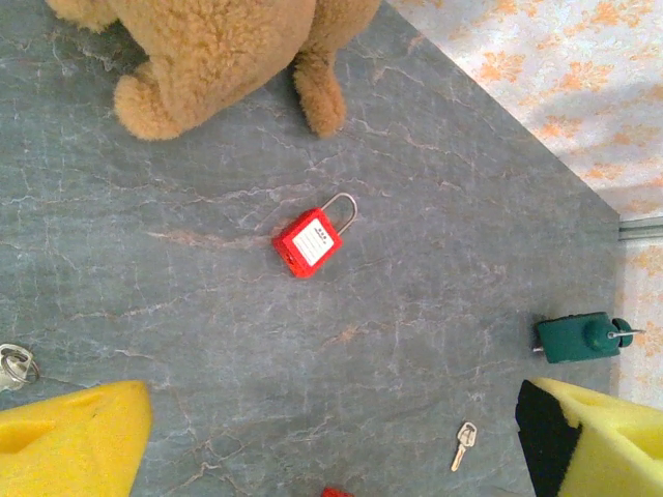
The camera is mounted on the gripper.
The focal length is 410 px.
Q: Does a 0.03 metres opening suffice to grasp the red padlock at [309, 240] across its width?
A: No.
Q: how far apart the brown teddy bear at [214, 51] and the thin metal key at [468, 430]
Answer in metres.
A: 0.446 metres.
